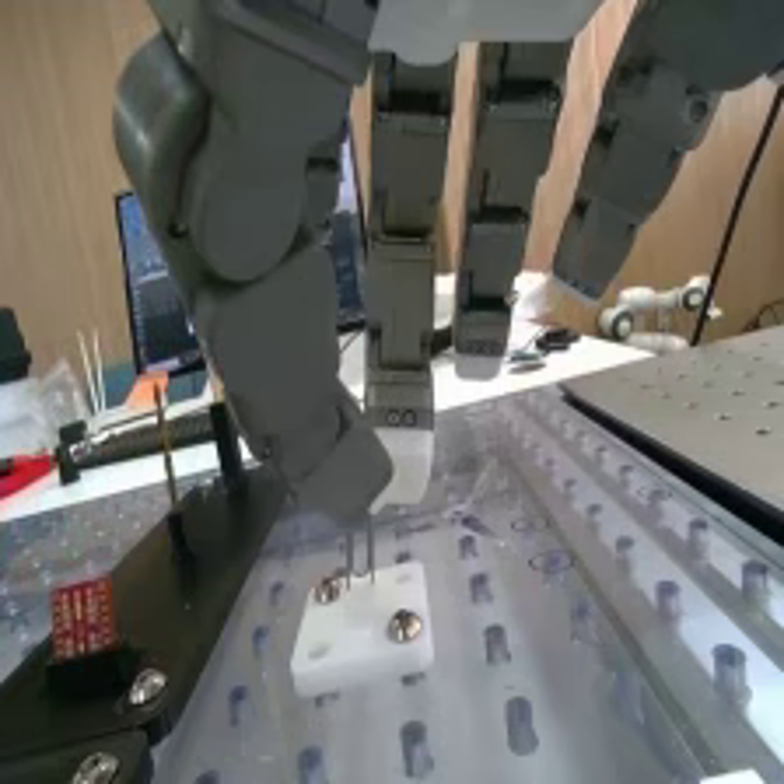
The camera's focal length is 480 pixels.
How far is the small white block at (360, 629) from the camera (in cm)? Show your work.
True span ≈ 3.9 cm
Opposite edges: (296, 644), (429, 614)
Span in the image = √((429 − 296)² + (644 − 614)²) = 136 px
Depth = focal length × true span ÷ span in the image = 480 × 3.9 ÷ 136 = 13.8 cm
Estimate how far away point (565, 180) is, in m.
2.420
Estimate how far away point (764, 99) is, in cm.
253.5
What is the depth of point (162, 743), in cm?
12.5
